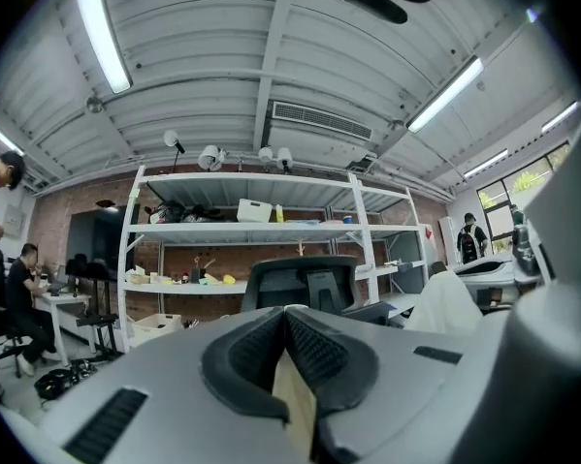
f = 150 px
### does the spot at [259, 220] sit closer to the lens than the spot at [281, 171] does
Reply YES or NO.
YES

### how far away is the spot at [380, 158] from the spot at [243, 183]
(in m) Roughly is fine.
2.2 metres

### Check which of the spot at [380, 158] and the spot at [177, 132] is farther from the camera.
the spot at [380, 158]

